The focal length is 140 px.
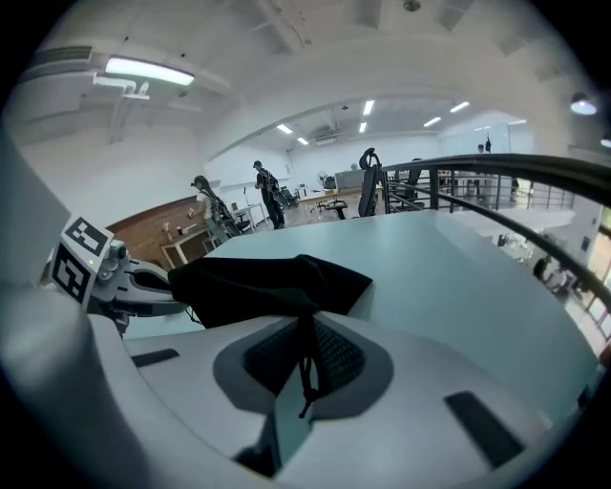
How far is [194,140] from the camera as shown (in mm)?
2495

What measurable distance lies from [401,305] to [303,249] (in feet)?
1.156

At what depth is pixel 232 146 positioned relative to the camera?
2.531m

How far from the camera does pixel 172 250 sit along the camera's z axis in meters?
2.263

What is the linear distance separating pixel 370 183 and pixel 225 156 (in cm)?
411.6

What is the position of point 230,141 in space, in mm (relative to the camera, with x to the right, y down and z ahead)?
(-1509, -2002, 2373)

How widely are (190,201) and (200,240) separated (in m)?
0.894

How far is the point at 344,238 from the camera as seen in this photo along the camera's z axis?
0.516 metres

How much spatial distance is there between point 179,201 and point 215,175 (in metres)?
1.191

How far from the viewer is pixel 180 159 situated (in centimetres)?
230.6

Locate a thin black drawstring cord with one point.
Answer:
(307, 377)

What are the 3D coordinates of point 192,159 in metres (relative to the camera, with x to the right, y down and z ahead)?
(-2.602, -1.894, 2.545)

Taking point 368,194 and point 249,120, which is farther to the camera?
point 249,120

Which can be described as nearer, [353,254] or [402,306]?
[402,306]

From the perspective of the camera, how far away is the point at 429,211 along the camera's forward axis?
54.7 centimetres

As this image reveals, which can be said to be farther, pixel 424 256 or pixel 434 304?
pixel 424 256

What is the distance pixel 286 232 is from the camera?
724 millimetres

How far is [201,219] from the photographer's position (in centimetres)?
296.8
